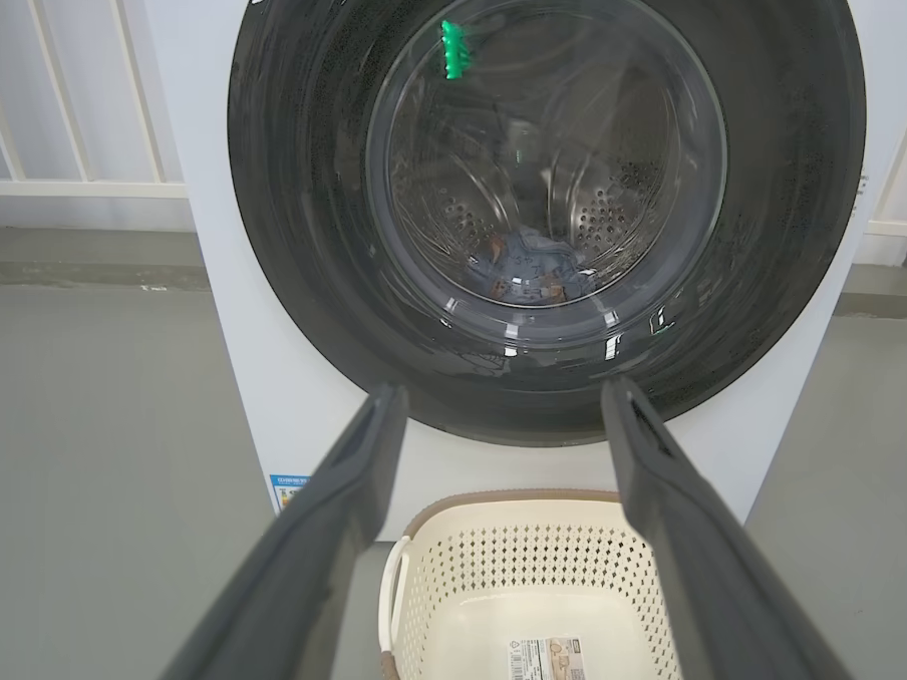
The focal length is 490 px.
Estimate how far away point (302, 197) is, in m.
0.358
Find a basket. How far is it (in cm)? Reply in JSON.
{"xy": [522, 593], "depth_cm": 54.6}
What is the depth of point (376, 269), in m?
0.410
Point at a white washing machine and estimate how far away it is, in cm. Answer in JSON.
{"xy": [531, 164], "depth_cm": 40.6}
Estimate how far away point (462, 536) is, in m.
0.518
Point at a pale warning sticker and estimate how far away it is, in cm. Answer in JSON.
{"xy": [553, 653], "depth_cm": 48.9}
